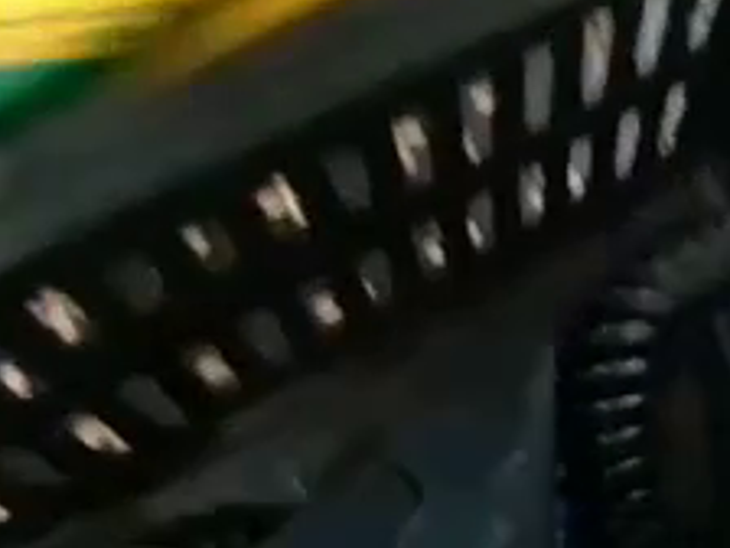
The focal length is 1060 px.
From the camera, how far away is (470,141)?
0.107 m

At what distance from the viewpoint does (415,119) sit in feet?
0.322

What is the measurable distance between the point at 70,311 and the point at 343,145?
0.028m

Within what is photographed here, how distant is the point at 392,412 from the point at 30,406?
0.140 feet

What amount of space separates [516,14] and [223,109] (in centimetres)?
2.7

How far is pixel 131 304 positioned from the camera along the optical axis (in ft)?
0.339

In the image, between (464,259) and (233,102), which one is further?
(464,259)

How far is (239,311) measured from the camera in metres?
0.114

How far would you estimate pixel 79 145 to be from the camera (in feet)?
0.299

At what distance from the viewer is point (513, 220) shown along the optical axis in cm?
12.5

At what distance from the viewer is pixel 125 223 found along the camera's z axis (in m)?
0.092

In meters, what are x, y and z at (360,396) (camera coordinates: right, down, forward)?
(0.000, 0.015, 0.133)

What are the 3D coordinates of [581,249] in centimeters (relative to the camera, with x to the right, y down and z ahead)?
(2.8, -0.3, 13.6)

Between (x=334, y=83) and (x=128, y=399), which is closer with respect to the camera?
(x=334, y=83)

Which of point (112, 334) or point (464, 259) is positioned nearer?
point (112, 334)

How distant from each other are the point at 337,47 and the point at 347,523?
0.042 m

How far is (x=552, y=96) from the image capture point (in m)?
0.107

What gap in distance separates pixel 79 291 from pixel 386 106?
0.031 meters

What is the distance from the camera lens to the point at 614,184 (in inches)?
5.11

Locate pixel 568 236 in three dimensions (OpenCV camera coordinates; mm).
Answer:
(26, -5, 135)

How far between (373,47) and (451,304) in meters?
0.049
